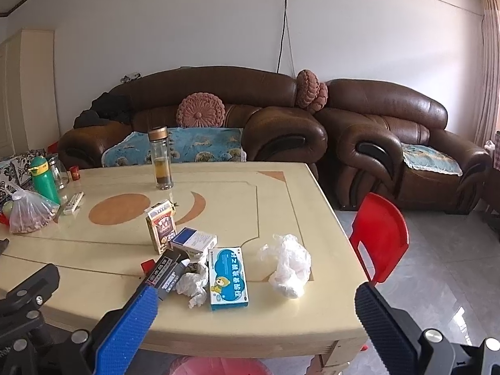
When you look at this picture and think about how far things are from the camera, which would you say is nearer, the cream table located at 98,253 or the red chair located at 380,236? That's the cream table.
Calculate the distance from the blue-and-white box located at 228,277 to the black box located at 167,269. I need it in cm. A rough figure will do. roughly 11 cm
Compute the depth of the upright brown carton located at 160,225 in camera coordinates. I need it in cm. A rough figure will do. About 48 cm from the camera.
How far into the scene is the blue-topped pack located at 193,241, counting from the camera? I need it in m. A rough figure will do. 0.51 m, roughly.
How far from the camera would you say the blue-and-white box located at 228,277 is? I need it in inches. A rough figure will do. Maybe 16 in.
